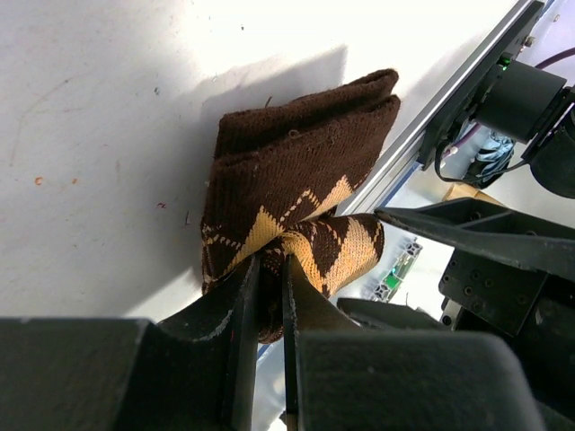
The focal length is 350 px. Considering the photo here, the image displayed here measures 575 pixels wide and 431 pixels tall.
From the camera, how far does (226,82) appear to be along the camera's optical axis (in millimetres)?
99

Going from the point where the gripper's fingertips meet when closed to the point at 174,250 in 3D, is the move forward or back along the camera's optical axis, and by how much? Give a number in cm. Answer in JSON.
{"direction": "back", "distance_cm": 2.3}

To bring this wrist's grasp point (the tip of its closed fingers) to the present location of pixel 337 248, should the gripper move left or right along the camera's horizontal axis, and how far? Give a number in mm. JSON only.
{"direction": "right", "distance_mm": 29}

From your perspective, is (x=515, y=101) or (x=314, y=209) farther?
(x=515, y=101)

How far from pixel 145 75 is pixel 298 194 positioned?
2.44 inches

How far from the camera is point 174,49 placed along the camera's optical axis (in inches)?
3.18

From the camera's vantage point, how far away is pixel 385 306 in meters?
0.186

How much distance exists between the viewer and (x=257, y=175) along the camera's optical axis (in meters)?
0.104

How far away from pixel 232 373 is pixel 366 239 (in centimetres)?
10.6

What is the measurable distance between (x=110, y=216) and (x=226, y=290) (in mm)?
37

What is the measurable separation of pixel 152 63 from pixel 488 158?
31.40 inches

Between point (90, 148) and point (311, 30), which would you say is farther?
point (311, 30)

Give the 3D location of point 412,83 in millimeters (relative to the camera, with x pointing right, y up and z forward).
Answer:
(79, 84, 217)

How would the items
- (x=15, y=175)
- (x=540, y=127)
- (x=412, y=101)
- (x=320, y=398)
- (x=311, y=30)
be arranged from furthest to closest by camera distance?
(x=540, y=127) → (x=412, y=101) → (x=311, y=30) → (x=15, y=175) → (x=320, y=398)

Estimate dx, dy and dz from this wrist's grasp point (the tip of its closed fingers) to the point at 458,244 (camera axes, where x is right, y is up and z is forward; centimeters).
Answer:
(8.3, 0.6, 0.6)

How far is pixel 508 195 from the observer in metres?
0.761

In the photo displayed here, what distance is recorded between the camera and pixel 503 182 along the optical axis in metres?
0.775

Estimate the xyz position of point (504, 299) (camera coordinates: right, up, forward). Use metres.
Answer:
(0.117, -0.044, 0.186)

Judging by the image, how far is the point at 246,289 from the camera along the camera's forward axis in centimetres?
10.2

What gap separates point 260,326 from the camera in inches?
5.15

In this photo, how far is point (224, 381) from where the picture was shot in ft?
0.225

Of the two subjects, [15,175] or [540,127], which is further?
[540,127]

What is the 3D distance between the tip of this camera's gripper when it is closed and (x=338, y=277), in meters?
0.034

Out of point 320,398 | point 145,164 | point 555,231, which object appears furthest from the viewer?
point 555,231

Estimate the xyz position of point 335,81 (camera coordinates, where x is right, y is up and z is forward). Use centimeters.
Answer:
(2.0, 5.6, 14.4)

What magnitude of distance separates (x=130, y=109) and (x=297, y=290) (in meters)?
0.063

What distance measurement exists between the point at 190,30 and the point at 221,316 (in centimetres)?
6.7
